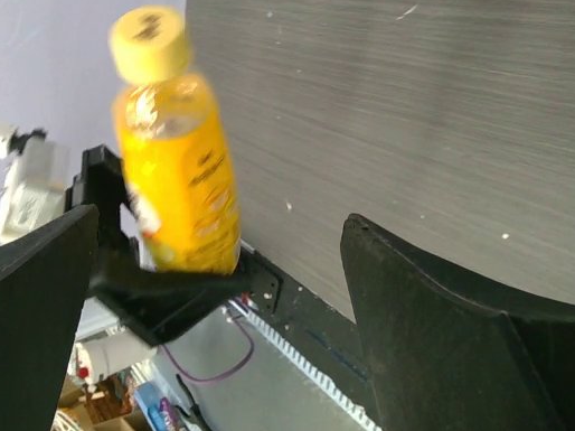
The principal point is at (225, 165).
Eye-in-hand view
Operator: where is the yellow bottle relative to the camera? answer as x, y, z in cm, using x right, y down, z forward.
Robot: -2.9, -2.0, 22.2
